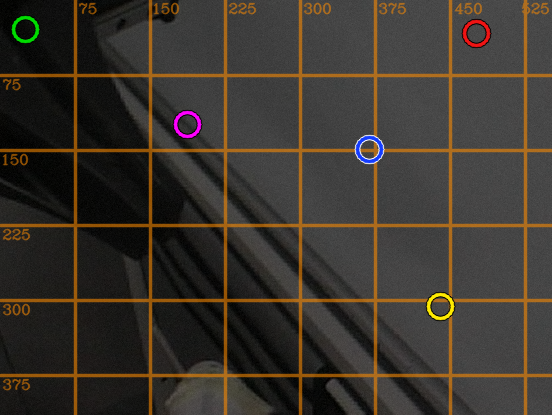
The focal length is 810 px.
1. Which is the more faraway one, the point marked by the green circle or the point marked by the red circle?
the point marked by the red circle
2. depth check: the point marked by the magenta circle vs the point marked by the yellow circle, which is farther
the point marked by the magenta circle
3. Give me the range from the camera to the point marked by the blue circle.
15.7 inches
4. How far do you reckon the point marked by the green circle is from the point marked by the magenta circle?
16.3 inches
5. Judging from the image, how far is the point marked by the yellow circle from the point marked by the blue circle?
3.2 inches
